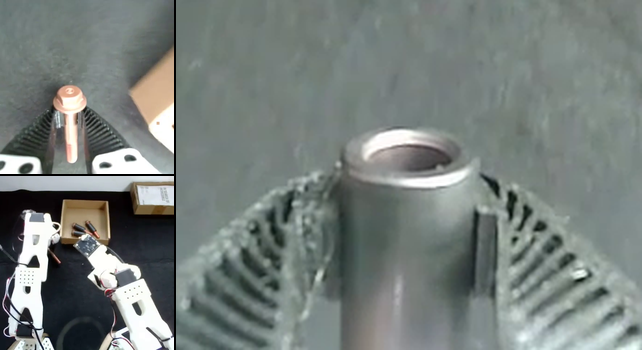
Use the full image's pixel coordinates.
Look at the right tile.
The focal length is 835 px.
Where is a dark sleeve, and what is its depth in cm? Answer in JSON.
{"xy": [409, 256], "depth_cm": 11.7}
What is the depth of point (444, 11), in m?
0.23
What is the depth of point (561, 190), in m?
0.24
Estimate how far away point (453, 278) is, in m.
0.12
